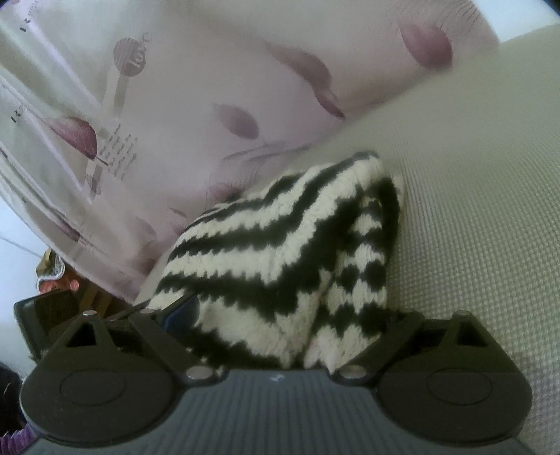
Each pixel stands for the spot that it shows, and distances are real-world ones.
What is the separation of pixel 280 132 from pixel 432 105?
23.2cm

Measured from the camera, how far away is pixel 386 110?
10.61 inches

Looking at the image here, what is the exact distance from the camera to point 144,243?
2.577 ft

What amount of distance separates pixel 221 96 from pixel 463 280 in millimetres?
383

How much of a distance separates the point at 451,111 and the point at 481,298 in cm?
18.0

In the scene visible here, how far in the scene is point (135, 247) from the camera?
785mm

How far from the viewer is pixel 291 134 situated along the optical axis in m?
0.381

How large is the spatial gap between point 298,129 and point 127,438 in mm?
396

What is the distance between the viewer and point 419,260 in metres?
0.137

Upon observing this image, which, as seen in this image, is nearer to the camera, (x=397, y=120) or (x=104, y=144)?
(x=397, y=120)

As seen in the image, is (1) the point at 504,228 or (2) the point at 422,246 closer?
(1) the point at 504,228

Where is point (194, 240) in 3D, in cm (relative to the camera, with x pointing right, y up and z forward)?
(-6.3, -0.3, 19.1)

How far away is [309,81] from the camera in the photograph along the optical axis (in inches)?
11.44

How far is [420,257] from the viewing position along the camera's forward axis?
0.138 metres

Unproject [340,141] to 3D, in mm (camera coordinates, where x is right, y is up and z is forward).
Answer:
(79, 122, 314)

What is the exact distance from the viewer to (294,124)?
0.364 m

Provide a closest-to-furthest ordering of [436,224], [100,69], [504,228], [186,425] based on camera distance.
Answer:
[186,425] < [504,228] < [436,224] < [100,69]

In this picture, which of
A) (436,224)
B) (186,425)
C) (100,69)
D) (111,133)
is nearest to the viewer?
(186,425)

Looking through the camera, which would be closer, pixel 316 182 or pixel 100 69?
pixel 316 182

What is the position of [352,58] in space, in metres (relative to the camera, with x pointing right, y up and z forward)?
(0.085, 0.206, 0.244)

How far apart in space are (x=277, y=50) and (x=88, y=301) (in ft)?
4.365

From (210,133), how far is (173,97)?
9.2 cm

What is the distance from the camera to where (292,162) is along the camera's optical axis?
15.67 inches
